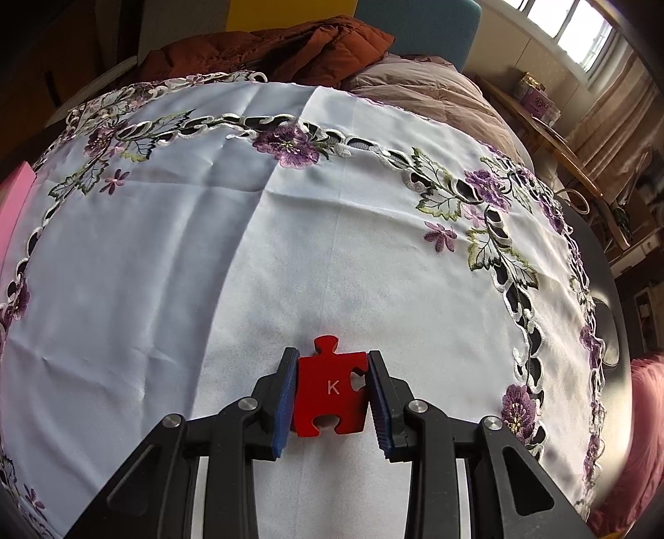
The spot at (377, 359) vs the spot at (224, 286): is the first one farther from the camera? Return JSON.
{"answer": false}

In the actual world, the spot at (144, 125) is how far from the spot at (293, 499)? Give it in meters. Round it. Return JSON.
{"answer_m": 0.34}

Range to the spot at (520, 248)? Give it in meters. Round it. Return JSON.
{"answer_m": 0.20}

